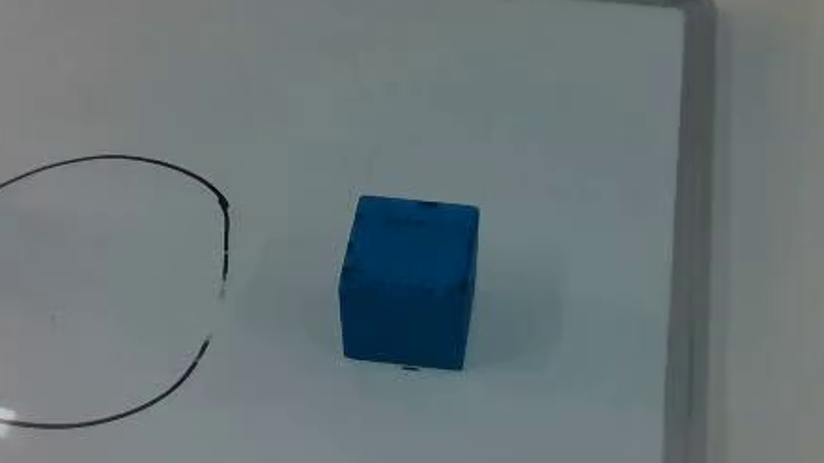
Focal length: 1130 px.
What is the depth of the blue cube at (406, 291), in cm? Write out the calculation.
True size ≈ 6.6 cm
Edge pixels: (399, 362), (415, 203)
Apparent size = √((415 - 399)² + (362 - 203)²) = 160 px
Depth = focal length · true size / apparent size = 1130 · 6.6 / 160 = 46.6 cm
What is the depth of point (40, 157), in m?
0.558
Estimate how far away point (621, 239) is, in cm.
51.5
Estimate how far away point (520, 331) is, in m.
0.482
